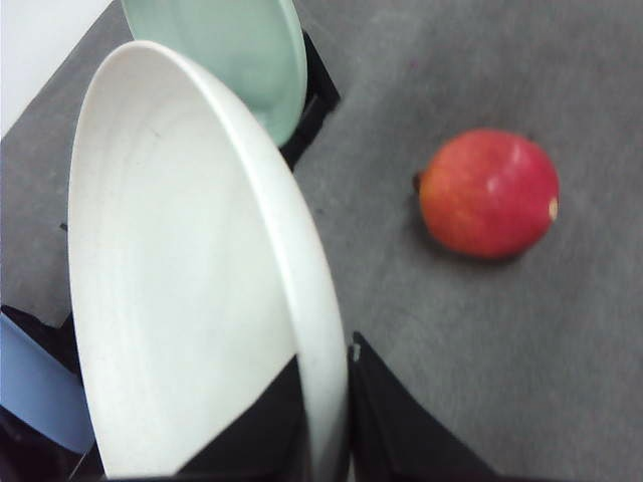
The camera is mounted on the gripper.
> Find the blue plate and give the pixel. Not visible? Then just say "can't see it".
35,387
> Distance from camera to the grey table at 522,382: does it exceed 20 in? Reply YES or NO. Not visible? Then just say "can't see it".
NO
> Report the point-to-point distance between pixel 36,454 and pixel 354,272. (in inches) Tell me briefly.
Straight line: 10.5 in.
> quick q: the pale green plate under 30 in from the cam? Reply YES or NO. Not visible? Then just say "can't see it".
YES
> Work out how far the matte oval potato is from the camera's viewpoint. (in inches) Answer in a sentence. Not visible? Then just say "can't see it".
can't see it
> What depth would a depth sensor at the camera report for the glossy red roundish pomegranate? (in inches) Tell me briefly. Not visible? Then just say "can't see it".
Depth: 10.2 in.
